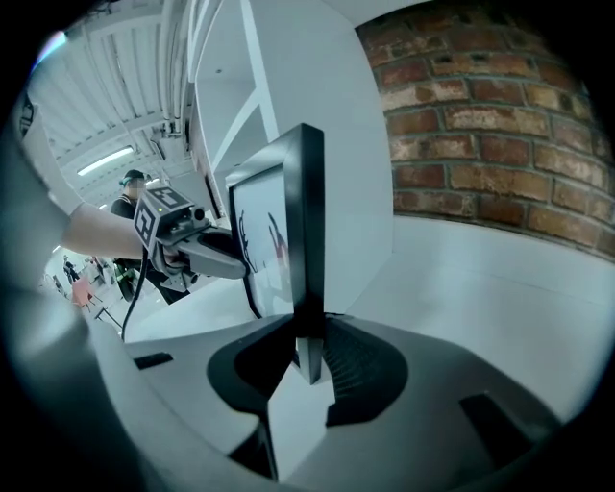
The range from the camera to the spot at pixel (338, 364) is 0.080 m.
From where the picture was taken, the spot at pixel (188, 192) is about 1.830 m away.
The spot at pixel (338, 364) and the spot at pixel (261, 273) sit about 0.106 m from each other.
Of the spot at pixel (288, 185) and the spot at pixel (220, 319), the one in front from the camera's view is the spot at pixel (288, 185).
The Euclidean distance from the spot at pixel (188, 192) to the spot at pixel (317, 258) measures 2.673 m.
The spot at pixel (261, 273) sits 0.144 m from the camera.
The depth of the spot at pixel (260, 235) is 0.130 m.
